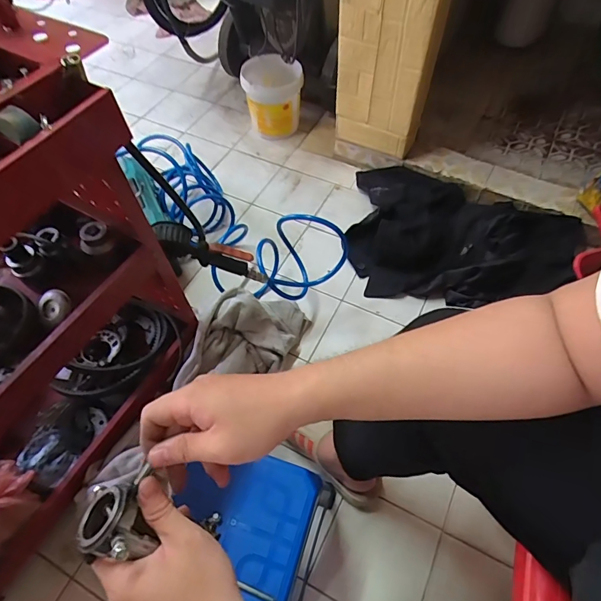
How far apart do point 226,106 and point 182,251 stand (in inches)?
43.42

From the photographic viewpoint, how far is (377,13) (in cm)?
102.9

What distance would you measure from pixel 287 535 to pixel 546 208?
116.9 centimetres

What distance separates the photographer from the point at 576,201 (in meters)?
1.229

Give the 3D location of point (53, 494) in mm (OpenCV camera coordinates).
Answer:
(-464, 363, 778)

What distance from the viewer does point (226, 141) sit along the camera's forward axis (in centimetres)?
153.3

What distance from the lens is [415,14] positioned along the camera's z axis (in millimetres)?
1004

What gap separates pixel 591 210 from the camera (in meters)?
1.180

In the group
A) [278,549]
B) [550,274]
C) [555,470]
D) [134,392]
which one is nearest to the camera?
[555,470]

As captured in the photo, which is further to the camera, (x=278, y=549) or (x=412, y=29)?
(x=412, y=29)

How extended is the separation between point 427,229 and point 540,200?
1.343 feet

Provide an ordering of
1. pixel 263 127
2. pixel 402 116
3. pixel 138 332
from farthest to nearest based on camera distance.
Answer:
1. pixel 263 127
2. pixel 402 116
3. pixel 138 332

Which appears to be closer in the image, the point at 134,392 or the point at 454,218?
the point at 134,392

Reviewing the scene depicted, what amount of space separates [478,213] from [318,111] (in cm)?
72.9

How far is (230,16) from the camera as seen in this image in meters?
1.476

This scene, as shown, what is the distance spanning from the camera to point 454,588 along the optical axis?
2.524ft

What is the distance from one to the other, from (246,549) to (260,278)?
1.711 feet

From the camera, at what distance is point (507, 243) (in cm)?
111.2

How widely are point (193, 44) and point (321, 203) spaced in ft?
2.853

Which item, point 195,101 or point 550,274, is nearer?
point 550,274

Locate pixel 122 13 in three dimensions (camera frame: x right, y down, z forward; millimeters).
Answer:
(-914, -1478, 2136)

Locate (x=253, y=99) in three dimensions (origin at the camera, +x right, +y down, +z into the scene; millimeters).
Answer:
(-160, -680, 1407)

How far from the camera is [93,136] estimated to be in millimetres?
521
